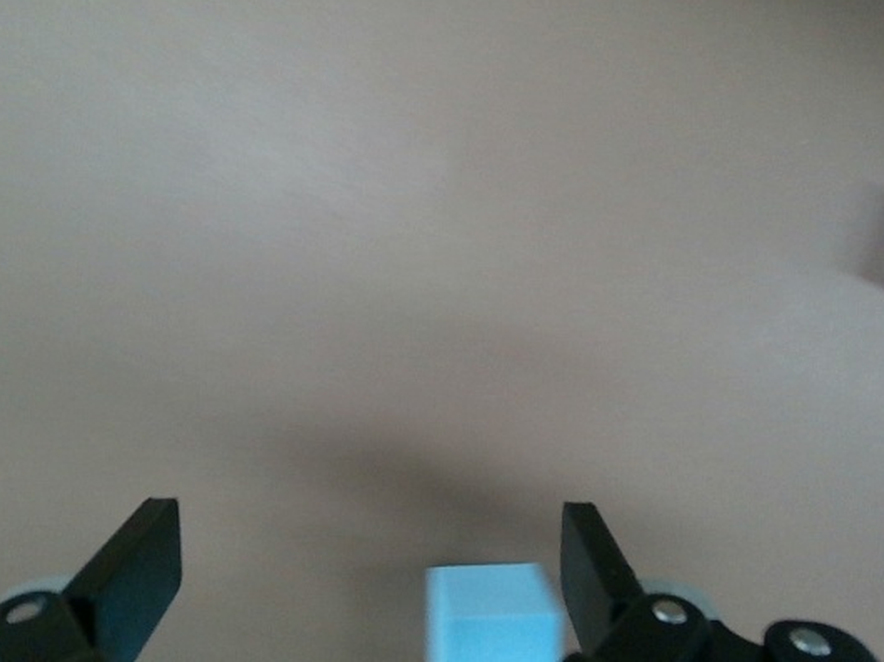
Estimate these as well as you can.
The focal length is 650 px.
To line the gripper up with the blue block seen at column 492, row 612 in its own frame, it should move 52 mm to the right and 135 mm down.
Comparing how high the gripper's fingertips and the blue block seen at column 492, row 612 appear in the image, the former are higher.
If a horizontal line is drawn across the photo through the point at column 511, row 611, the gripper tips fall above it.
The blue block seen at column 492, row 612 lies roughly 220 mm from the fingertips.
